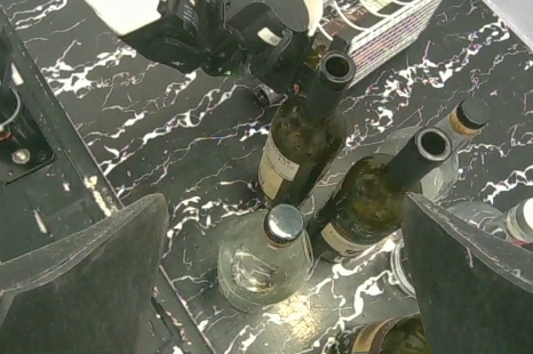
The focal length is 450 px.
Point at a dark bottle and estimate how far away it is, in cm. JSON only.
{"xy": [308, 130], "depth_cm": 40.4}
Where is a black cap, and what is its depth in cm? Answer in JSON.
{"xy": [474, 112], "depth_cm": 38.8}
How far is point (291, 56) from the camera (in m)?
0.501
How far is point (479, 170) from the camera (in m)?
0.663
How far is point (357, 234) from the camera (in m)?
0.440
